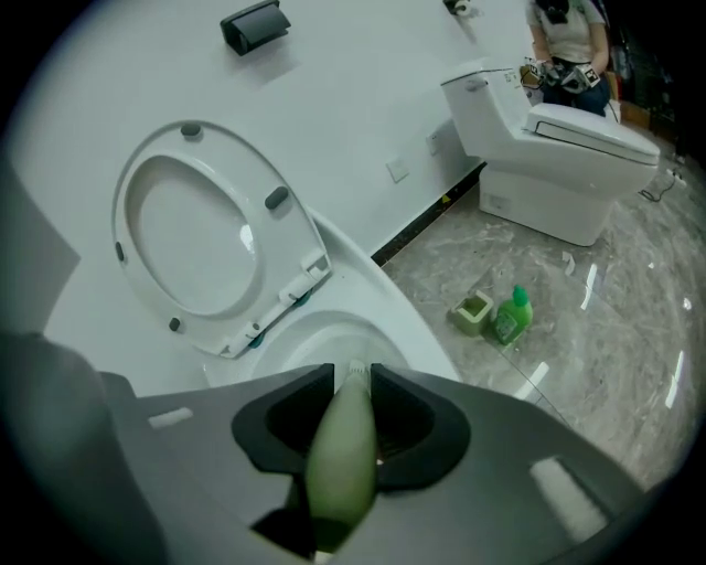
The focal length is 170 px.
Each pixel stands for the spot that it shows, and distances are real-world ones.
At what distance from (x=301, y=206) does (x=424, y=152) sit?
27.43 inches

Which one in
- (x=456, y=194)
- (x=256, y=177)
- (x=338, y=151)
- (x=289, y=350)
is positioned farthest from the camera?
(x=456, y=194)

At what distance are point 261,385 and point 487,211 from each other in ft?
3.23

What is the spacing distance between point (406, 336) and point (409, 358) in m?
0.03

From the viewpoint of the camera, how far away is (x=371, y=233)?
2.288ft

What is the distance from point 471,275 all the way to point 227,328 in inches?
29.28

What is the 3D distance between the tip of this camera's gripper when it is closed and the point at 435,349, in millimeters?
106

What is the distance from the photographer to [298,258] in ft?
0.85

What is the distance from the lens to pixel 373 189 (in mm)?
600

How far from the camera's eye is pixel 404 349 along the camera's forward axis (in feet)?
0.56

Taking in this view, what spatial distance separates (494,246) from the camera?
21.42 inches

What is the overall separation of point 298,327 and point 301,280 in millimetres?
94

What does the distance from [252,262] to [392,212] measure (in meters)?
0.61

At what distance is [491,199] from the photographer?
1.905ft

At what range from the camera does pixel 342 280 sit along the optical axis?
27.9cm

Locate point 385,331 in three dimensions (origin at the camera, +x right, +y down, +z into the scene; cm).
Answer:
(4.0, 5.9, 19.3)

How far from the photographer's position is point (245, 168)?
181 mm

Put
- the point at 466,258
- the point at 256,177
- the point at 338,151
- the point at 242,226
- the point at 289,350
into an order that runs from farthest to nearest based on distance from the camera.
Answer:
the point at 466,258 > the point at 338,151 > the point at 289,350 > the point at 242,226 > the point at 256,177

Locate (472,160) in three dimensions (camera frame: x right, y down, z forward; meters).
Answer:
(0.679, -0.688, 0.690)

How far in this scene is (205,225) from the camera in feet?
0.72

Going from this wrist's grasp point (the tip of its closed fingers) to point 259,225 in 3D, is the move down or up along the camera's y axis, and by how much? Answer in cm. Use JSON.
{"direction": "up", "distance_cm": 13.6}

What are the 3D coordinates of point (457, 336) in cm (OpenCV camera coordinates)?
(33.2, 16.8, 46.2)

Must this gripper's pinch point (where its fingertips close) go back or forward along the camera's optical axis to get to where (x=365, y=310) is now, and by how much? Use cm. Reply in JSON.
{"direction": "forward", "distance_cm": 11.7}

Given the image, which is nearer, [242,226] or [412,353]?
[412,353]

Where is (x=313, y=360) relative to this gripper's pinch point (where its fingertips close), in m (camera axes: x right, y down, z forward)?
(-0.071, 0.106, 0.213)

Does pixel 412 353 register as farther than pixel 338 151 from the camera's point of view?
No

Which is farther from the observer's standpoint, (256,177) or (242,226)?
(242,226)
